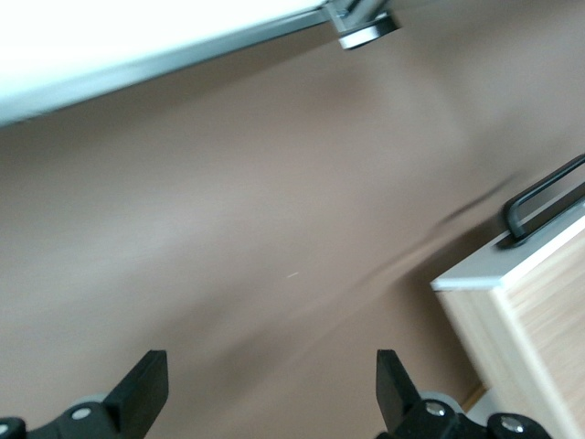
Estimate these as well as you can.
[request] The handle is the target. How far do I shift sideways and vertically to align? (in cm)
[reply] right 22.5, up 3.7
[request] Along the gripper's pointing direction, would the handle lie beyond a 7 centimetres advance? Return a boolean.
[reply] True
